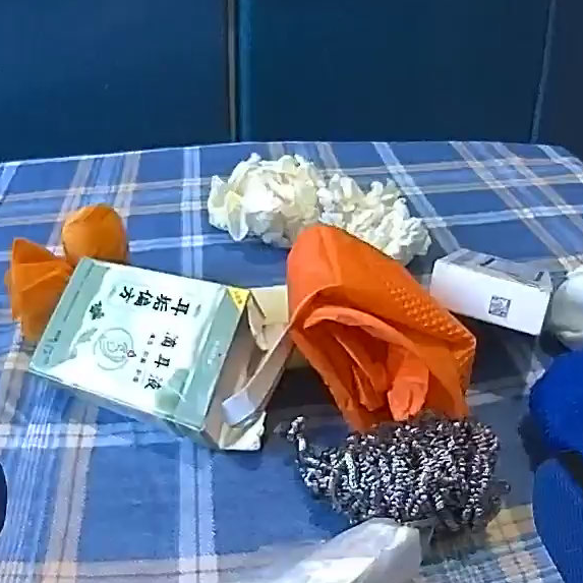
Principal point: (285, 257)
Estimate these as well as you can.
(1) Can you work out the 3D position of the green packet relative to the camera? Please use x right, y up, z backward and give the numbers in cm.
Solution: (-3.4, -3.1, -23.2)
